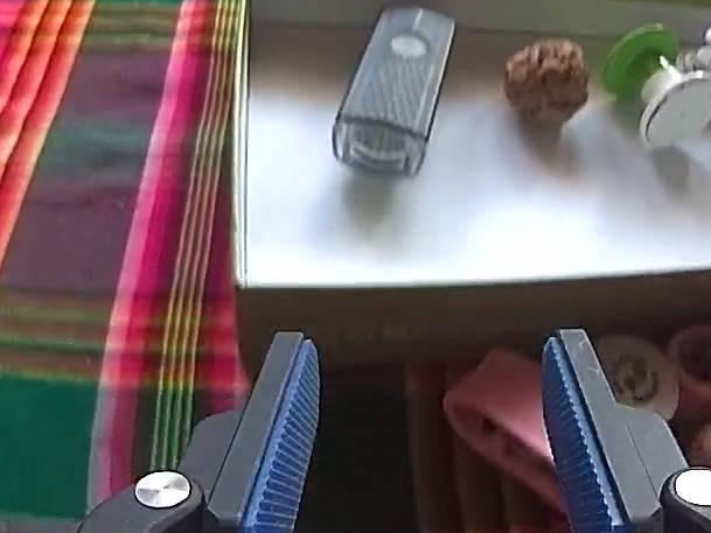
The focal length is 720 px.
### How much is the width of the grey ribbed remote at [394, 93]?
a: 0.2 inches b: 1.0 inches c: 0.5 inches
b

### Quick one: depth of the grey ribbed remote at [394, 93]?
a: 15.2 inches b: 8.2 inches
b

